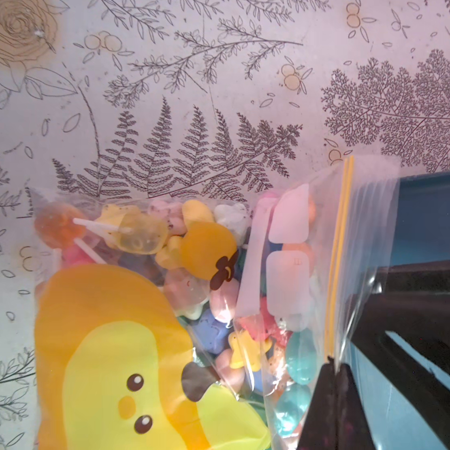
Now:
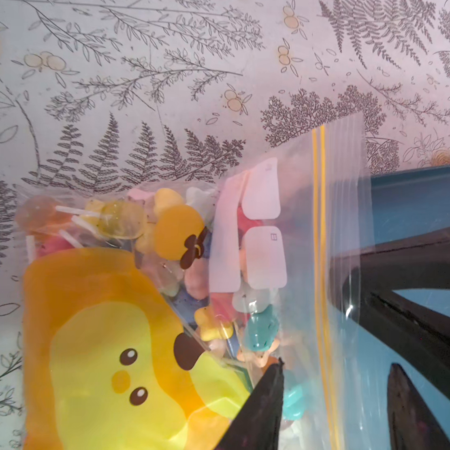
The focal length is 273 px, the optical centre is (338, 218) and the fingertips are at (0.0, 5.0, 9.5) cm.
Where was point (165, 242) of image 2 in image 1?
[190, 261]
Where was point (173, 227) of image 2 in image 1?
[200, 246]
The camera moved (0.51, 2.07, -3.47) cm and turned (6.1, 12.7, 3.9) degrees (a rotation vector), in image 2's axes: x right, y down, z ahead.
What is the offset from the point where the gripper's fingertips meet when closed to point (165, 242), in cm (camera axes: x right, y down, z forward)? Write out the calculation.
Match in image 1: (190, 261)
Lens distortion: small
Without the rotation = (190, 261) rotated by (-6.1, -12.7, -3.9) degrees = (99, 316)
Shift in y = 316 - 242 = 74 px
Pixels from centre = 316 - 218 = 98 px
Depth = (focal length * move down - pixels from centre * move ahead) / shift = (273 * 2.07 - 98 * (-3.47)) / 74 = (565.11 - (-340.06)) / 74 = 905.17 / 74 = 12.2 cm
Right of the camera = (x - centre x) * depth / focal length = (165 - 338) * 12.2 / 273 = -7.7 cm
Down from the camera = (y - centre y) * depth / focal length = (242 - 218) * 12.2 / 273 = 1.1 cm
From the fingertips = (right, down, depth) - fingertips = (-7.7, 1.1, 12.2) - (0.0, 5.0, 9.5) = (-7.7, -3.9, 2.7) cm
Between the fingers? no
